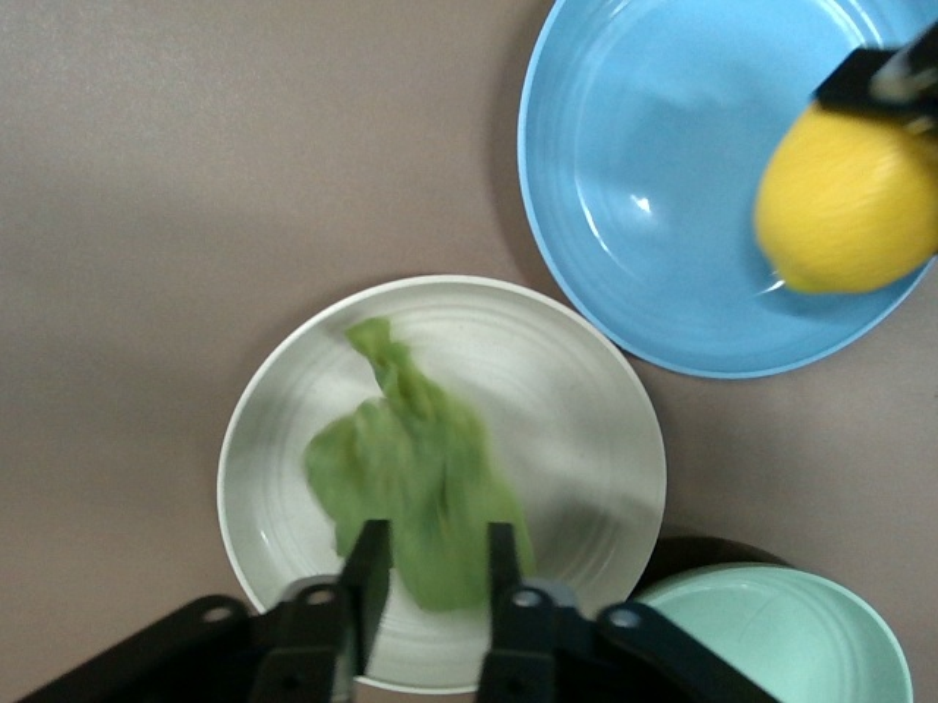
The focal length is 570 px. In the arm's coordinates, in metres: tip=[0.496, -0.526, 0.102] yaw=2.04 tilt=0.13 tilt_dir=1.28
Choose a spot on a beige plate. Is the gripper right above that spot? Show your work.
Beige plate: pixel (586, 425)
Where the gripper would land: (432, 475)
Gap right in the picture ~ 0.072 m
Gap up in the picture ~ 0.012 m
Picture right, in the arm's axes = (cos(yaw), sin(yaw)) = (cos(2.04), sin(2.04)) = (-0.452, 0.892)
Picture up, in the arm's axes = (-sin(yaw), cos(yaw)) = (-0.892, -0.452)
Move = gap right * picture right + gap up * picture up = 0.072 * (-0.452, 0.892) + 0.012 * (-0.892, -0.452) = (-0.043, 0.059) m
Target = tip + move = (0.496, -0.526) + (-0.043, 0.059) = (0.453, -0.467) m
Length of the move = sqrt((-0.043)**2 + 0.059**2) = 0.073 m
Lined up (within 0.02 m)? 0.073 >= 0.02, so no
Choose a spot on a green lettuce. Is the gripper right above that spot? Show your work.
Green lettuce: pixel (411, 491)
Where the gripper would land: (432, 475)
Gap right in the picture ~ -0.009 m
Gap up in the picture ~ -0.007 m
Picture right, in the arm's axes = (cos(yaw), sin(yaw)) = (cos(2.04), sin(2.04)) = (-0.452, 0.892)
Picture up, in the arm's axes = (-sin(yaw), cos(yaw)) = (-0.892, -0.452)
Move = gap right * picture right + gap up * picture up = -0.009 * (-0.452, 0.892) + (-0.007) * (-0.892, -0.452) = (0.010, -0.005) m
Target = tip + move = (0.496, -0.526) + (0.010, -0.005) = (0.506, -0.531) m
Length of the move = sqrt(0.010**2 + (-0.005)**2) = 0.011 m
Lined up (within 0.02 m)? 0.011 < 0.02, so yes
